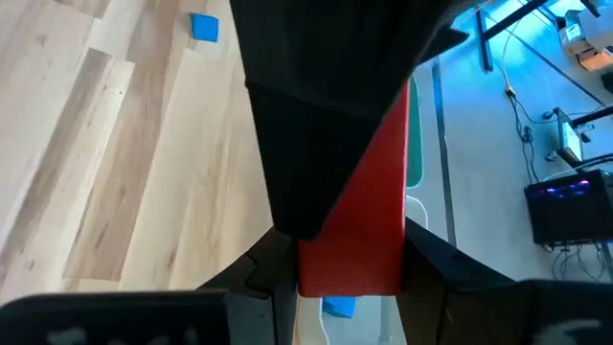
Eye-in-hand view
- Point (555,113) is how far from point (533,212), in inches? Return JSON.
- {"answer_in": 54.0}
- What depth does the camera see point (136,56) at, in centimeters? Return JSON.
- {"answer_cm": 35.5}
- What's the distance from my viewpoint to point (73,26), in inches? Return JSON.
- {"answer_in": 12.9}
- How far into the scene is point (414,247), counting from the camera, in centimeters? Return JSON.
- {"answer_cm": 7.8}
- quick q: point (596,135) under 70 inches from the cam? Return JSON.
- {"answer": false}
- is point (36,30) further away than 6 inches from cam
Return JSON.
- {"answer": true}
